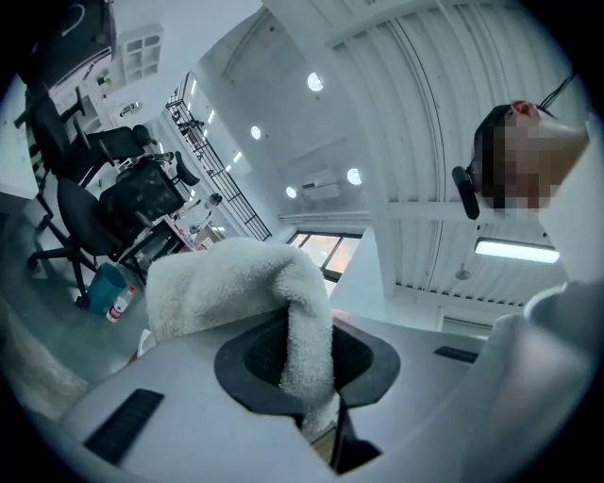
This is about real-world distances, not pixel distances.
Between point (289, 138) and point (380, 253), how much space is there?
5827 mm

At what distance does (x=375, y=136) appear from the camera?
118.8cm

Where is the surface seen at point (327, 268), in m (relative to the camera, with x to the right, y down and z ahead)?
(0.861, 0.977, 4.742)

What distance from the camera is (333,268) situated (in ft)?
15.152

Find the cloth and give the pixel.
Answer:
(237,288)

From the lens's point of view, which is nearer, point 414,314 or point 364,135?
point 364,135

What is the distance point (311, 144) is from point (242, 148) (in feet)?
11.502

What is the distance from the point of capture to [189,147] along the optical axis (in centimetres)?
430.9

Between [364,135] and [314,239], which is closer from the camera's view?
[364,135]

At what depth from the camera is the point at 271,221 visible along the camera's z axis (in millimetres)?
7951

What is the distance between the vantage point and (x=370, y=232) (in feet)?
14.921

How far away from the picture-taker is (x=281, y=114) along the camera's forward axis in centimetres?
463.9

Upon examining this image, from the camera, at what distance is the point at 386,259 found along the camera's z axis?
7.108 ft

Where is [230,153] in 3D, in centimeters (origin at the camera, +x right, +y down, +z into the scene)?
(-347.3, -425.0, 597.0)

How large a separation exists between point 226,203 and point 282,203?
308.5 cm

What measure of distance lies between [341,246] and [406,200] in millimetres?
3749

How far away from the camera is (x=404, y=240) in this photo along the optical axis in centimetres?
201.8

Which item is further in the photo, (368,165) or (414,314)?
(414,314)
